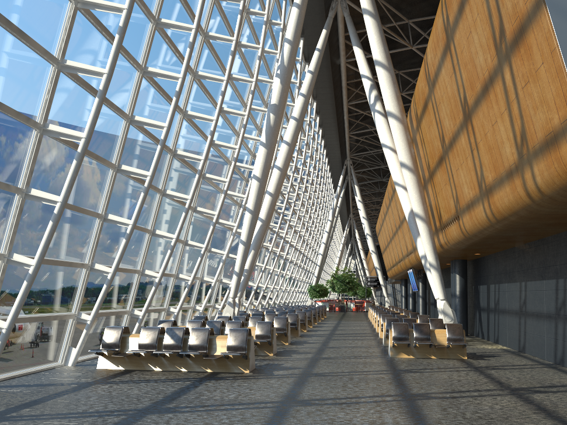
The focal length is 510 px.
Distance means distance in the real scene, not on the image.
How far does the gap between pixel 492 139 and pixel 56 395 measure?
8.72 meters

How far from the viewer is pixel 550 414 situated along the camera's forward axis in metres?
6.61

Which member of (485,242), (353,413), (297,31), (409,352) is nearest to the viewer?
(353,413)

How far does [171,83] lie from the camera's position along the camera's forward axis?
13436 mm

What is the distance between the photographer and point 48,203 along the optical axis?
8.60m

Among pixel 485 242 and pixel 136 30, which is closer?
pixel 136 30

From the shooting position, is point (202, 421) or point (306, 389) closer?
point (202, 421)

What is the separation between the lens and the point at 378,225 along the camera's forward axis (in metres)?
41.9

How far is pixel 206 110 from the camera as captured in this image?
16150mm

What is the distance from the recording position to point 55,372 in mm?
10020

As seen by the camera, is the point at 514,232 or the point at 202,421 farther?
the point at 514,232

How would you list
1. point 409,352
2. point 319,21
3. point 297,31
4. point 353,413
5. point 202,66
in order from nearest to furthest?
point 353,413
point 409,352
point 202,66
point 297,31
point 319,21

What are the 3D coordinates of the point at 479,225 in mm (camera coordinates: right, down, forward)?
(4630, 301, 12144)

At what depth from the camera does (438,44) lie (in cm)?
1200

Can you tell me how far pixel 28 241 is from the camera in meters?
9.14

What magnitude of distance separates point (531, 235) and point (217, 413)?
9159mm

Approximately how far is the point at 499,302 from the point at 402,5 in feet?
61.6

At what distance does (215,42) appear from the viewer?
15.7 meters

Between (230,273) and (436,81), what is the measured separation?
44.7ft

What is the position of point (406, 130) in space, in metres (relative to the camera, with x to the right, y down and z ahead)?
(4.00, -2.64, 17.03)

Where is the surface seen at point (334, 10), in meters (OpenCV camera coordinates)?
(2.20, -8.66, 23.25)

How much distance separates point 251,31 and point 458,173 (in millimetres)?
9595

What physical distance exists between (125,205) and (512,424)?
31.1 feet
